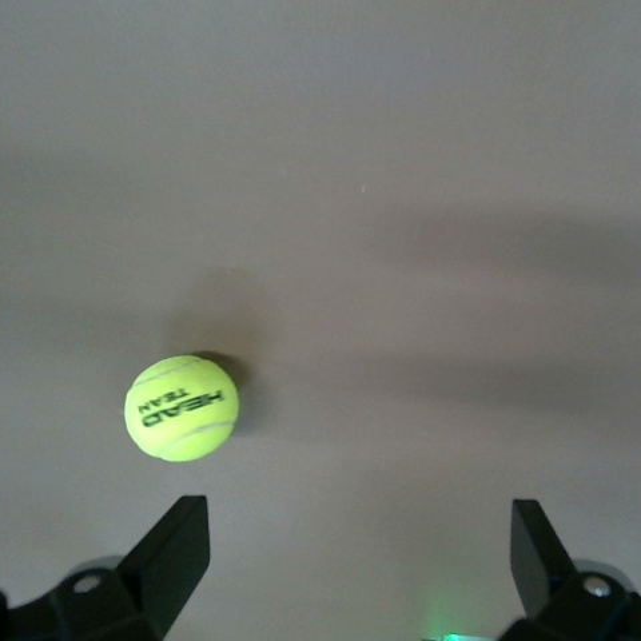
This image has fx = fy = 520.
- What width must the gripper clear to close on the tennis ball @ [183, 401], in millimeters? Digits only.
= 67
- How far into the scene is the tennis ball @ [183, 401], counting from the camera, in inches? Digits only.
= 12.4
